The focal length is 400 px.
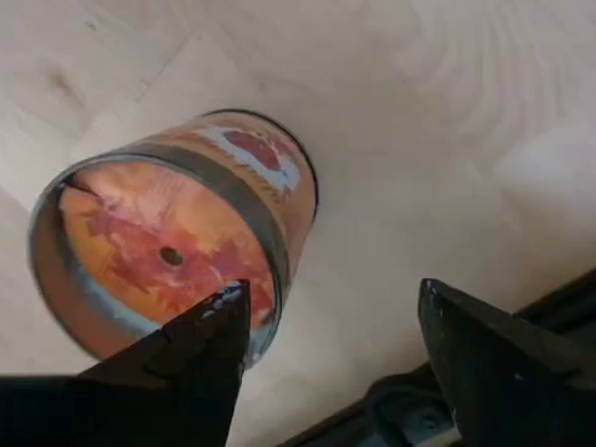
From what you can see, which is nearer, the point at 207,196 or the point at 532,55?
the point at 207,196

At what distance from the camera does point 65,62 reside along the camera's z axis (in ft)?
0.62

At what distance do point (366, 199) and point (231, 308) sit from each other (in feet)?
0.37

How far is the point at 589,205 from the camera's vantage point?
16.7cm

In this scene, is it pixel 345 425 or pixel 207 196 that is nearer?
pixel 207 196

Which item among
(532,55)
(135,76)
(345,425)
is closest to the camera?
(532,55)

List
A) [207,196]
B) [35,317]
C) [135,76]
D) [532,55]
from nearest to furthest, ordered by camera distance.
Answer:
[207,196] → [532,55] → [135,76] → [35,317]

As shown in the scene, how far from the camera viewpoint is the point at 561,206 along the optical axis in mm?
169

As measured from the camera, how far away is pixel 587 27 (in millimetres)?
148

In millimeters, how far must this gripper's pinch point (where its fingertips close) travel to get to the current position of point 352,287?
95

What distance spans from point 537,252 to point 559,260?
0.01m

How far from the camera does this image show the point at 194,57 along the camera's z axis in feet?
0.58

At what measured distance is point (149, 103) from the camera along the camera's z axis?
0.19m

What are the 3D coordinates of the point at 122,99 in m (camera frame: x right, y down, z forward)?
(-0.084, -0.059, 0.190)

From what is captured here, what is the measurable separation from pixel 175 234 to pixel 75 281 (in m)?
0.04

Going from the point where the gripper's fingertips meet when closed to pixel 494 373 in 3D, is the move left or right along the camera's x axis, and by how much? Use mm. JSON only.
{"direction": "right", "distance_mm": 25}

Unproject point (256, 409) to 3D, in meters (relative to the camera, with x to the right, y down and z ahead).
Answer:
(-0.026, 0.114, 0.244)

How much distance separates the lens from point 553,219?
6.76 inches

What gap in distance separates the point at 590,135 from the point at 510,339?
0.13 meters

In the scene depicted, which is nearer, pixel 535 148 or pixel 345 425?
pixel 535 148

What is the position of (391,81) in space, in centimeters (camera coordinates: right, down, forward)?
(3.9, -5.8, 16.6)

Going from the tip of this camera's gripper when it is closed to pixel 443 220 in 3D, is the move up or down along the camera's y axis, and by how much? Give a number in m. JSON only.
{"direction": "up", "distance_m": 0.021}

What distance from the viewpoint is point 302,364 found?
226 millimetres

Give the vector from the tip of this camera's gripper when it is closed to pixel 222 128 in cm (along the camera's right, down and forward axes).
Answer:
(-3.6, -5.3, 3.2)

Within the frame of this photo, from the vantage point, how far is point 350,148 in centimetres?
17.8

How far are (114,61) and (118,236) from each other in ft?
0.36

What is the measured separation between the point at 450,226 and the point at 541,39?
81 millimetres
